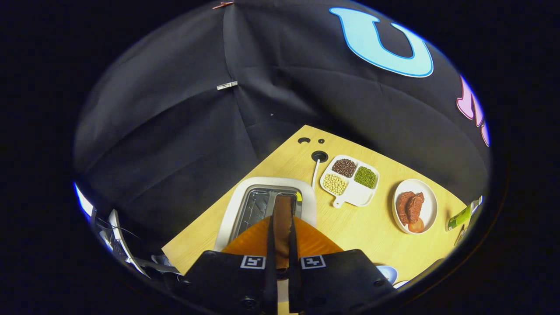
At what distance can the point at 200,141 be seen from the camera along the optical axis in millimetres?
646

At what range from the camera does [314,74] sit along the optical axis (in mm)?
426

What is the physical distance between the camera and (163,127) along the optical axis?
45.4 cm

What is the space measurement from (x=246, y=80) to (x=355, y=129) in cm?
58.4

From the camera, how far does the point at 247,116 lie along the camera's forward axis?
2.537 feet

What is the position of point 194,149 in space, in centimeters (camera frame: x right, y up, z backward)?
(-46.5, 8.2, -63.6)

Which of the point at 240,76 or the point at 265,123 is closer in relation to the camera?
the point at 240,76

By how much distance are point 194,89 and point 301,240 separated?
2.444ft

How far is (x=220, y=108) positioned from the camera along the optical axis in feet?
2.14

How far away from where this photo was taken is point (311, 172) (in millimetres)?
422

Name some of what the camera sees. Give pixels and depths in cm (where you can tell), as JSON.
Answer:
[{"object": "white plate", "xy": [431, 205]}, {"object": "white toaster", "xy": [232, 214], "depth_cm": 17.8}, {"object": "white divided dish", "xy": [352, 198], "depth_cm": 32.9}, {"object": "white cable", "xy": [315, 173]}, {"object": "green packet", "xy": [460, 217]}]

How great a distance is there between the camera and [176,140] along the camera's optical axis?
1.787 ft

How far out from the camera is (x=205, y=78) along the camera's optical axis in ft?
1.63

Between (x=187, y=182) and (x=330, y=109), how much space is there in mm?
818

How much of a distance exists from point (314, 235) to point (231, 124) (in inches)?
31.13

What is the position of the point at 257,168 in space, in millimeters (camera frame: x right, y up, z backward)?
(-87, -20, -457)

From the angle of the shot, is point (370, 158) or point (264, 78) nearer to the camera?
point (370, 158)
